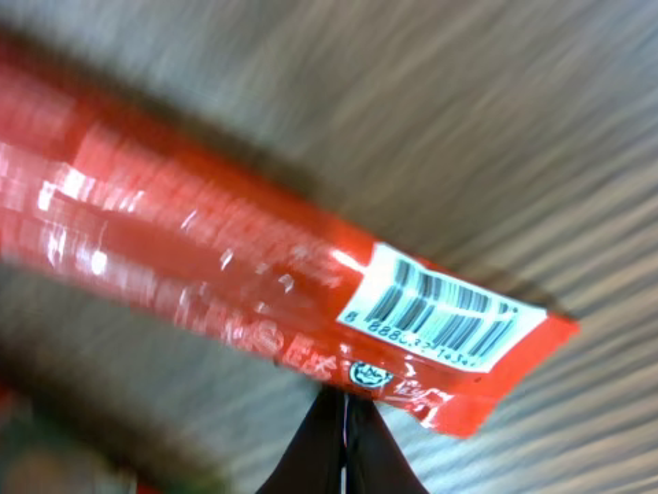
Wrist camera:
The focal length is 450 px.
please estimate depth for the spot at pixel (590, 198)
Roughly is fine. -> approximately 0.07 meters
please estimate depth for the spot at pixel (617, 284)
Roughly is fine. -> approximately 0.07 meters
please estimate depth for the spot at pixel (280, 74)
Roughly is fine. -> approximately 0.06 meters
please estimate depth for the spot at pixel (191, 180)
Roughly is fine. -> approximately 0.07 meters
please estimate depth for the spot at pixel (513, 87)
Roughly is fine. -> approximately 0.06 meters
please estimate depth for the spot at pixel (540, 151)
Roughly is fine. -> approximately 0.06 meters
